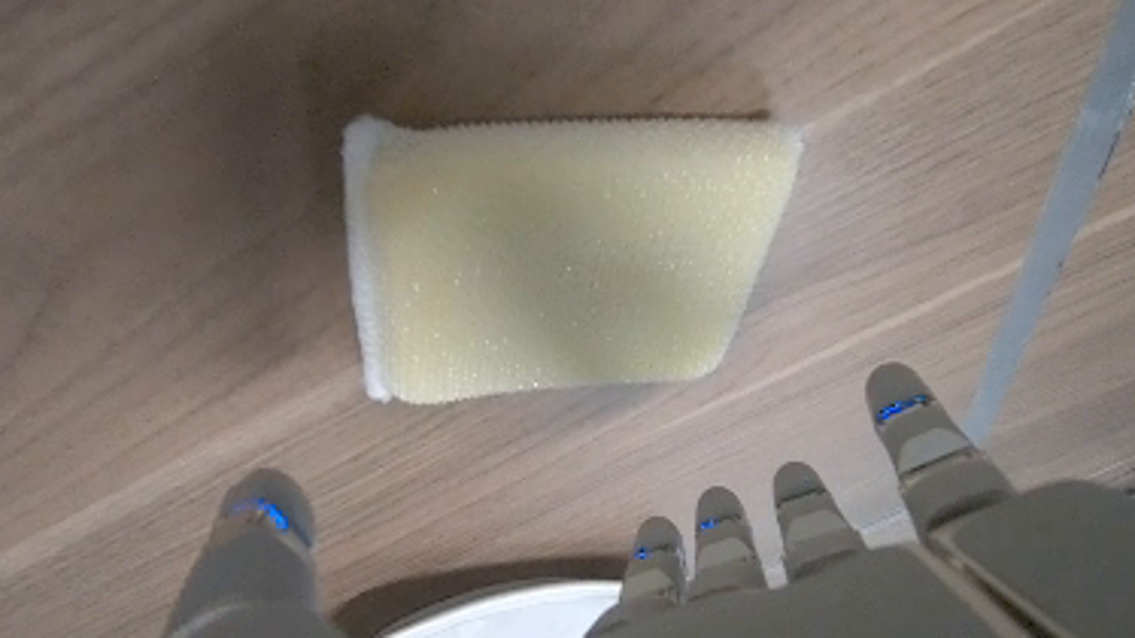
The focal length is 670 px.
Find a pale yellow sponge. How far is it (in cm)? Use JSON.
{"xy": [559, 241], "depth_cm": 15.9}
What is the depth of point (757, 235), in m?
0.17
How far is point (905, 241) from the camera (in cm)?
22.1
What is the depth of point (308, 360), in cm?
18.7
